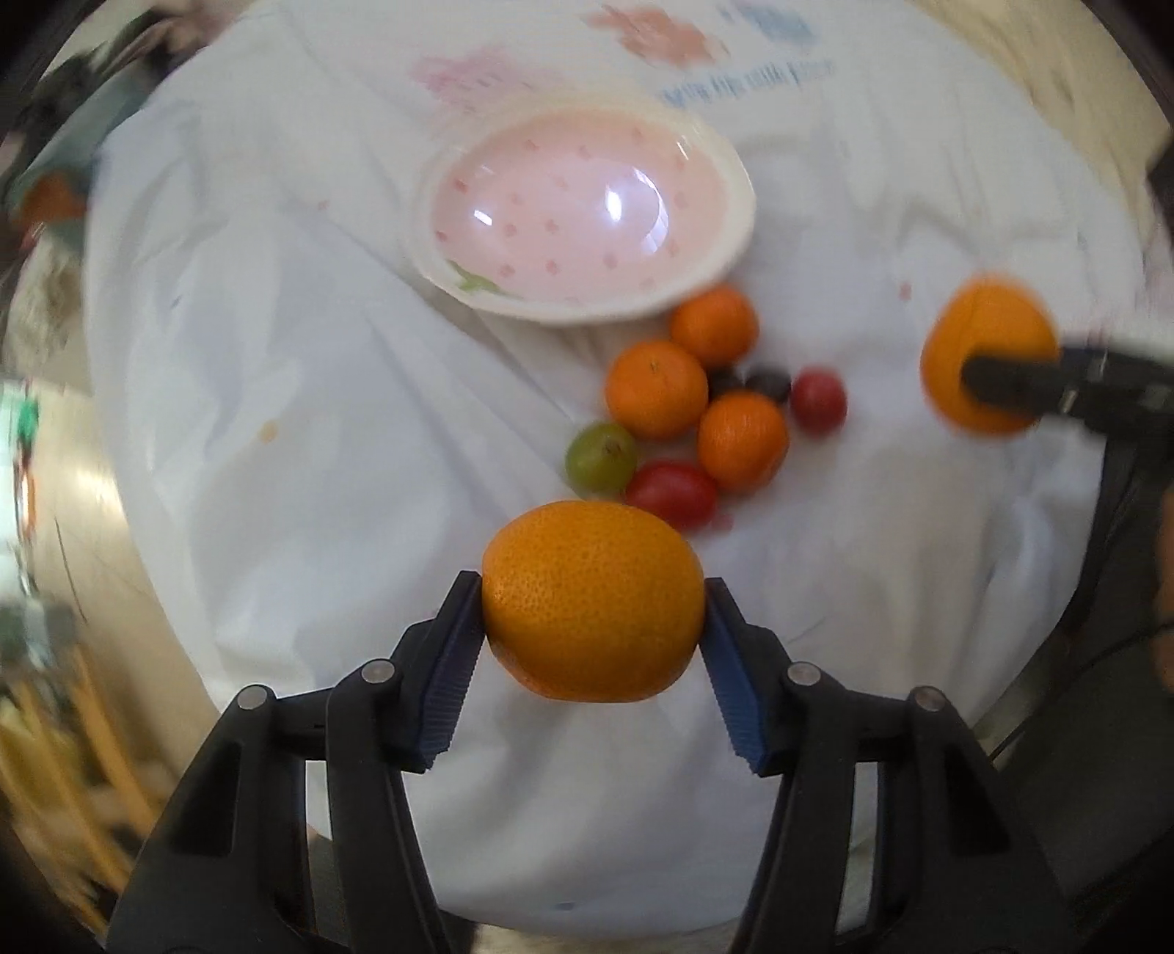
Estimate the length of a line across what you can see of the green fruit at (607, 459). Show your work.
Physical span ≈ 3.2 cm
Edge pixels: (565, 459), (637, 459)
Span in the image = 637 − 565 = 72 px
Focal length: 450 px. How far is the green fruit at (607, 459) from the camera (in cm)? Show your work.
Distance = focal length × physical span ÷ span in the image = 450 × 3.2 ÷ 72 = 20.0 cm
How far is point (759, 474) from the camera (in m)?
0.192
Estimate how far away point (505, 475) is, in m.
0.222
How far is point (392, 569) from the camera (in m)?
0.203
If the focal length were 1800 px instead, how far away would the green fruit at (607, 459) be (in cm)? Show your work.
Distance = focal length × physical span ÷ span in the image = 1800 × 3.2 ÷ 72 = 80.0 cm
